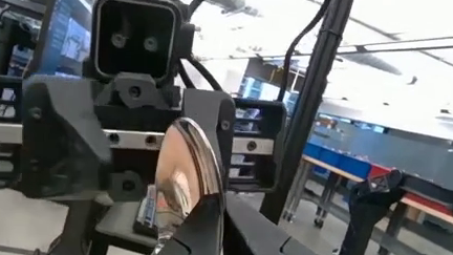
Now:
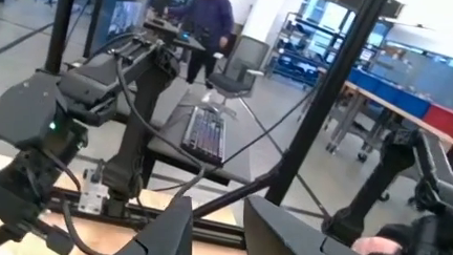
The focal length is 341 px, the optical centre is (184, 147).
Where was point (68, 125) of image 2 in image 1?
moved
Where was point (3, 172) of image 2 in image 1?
moved
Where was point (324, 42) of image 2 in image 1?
hidden
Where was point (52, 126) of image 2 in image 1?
moved
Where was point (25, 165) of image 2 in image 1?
moved
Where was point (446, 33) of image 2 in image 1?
[368, 102]
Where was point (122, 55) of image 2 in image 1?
moved
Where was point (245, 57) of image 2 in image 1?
hidden
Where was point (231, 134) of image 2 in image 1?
hidden
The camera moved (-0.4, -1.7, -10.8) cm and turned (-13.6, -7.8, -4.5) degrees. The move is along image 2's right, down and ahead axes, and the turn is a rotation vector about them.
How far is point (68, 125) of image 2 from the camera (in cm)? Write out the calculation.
Match in image 1: it moved, so can't triangulate
Estimated depth ~ 40.3 cm
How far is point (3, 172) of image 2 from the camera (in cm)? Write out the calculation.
Match in image 1: it moved, so can't triangulate
Estimated depth ~ 40.2 cm
